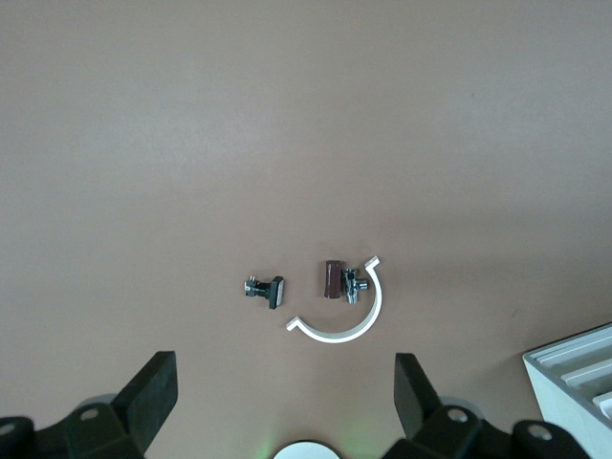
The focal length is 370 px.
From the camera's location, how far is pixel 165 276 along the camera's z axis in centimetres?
65.3

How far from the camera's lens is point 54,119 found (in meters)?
0.610

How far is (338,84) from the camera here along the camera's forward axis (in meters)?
0.593

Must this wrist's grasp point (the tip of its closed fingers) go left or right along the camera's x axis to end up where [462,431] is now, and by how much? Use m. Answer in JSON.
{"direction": "right", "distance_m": 0.051}

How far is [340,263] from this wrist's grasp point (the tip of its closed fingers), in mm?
470

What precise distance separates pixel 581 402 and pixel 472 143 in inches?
16.17

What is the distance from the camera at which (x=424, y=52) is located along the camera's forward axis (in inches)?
22.90

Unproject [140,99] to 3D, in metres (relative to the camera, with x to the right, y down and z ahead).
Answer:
(-0.276, -0.219, 0.602)

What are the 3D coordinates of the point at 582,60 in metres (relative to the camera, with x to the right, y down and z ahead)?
(0.431, -0.272, 0.579)

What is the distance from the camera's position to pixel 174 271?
0.651m

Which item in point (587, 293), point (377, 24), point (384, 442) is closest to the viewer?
point (377, 24)

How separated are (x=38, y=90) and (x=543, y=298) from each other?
92.5cm

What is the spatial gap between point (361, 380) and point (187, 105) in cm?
56.7

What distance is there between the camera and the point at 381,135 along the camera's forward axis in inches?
23.82

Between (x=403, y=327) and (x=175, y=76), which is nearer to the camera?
(x=175, y=76)

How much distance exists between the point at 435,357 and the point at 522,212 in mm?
294

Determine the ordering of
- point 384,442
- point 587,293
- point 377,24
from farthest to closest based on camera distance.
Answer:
1. point 384,442
2. point 587,293
3. point 377,24

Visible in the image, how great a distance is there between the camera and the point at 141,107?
0.604 meters

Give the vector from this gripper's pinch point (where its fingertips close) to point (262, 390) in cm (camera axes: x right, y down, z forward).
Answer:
(-7.6, 22.9, 52.1)

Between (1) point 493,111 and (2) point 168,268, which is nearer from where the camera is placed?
(1) point 493,111

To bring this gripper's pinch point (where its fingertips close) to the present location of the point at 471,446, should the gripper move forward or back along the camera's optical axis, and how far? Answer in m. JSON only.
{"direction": "back", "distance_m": 0.070}

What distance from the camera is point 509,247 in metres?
0.632

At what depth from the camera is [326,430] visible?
27.46 inches

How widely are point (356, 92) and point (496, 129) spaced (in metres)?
0.237

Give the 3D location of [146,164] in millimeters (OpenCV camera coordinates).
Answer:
(-273, -115, 620)

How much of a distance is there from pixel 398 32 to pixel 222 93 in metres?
0.295

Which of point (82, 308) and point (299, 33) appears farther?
point (82, 308)
